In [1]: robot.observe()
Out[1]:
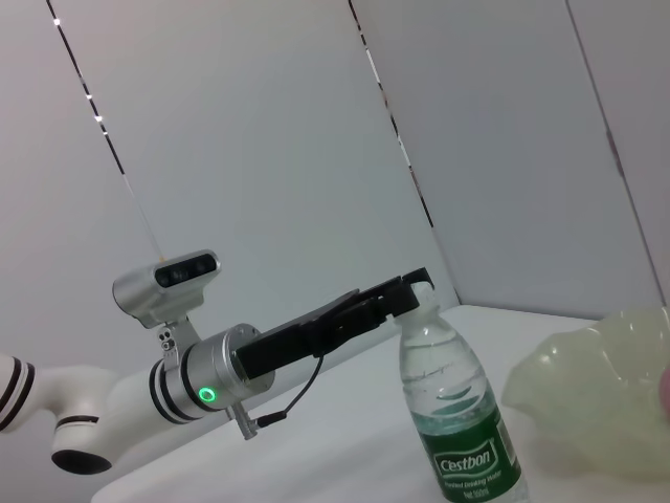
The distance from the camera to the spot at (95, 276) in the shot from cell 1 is 859 mm.
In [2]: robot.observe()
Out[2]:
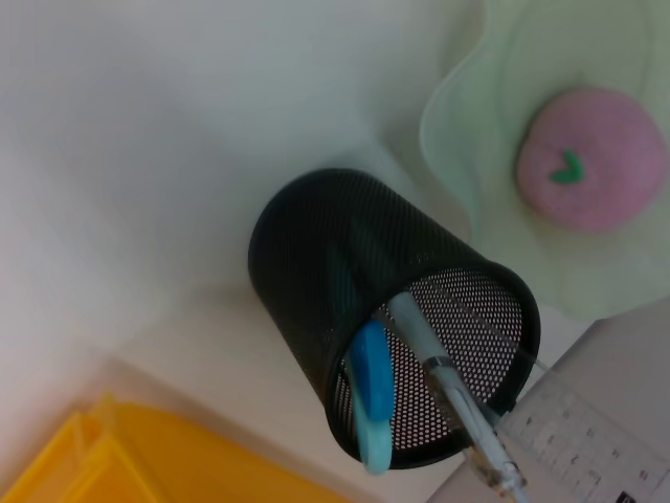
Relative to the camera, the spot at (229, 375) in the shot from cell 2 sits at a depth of 307 mm.
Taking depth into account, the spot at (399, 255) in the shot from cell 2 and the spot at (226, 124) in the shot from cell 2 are 97 mm apart.
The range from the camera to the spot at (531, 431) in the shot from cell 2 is 221 mm.
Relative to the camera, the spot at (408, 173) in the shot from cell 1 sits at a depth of 1007 mm.
